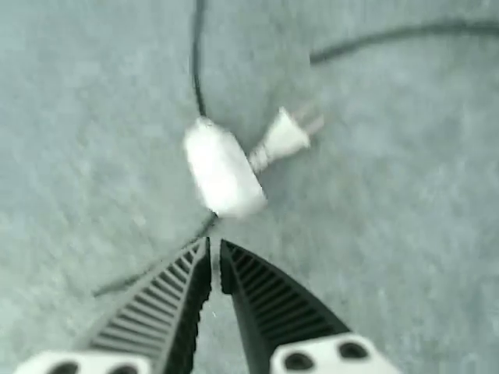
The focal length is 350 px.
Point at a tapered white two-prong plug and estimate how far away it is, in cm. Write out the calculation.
Pixel: (290, 132)
Edge pixels: (271, 163), (310, 104)
Apparent span = √((310 − 271)² + (163 − 104)²) = 71 px
Physical span ≈ 4.6 cm
Depth = focal length × physical span / apparent span = 350 × 4.6 / 71 = 22.7 cm
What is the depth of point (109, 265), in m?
0.22
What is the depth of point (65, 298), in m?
0.22
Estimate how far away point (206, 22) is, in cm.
24.3
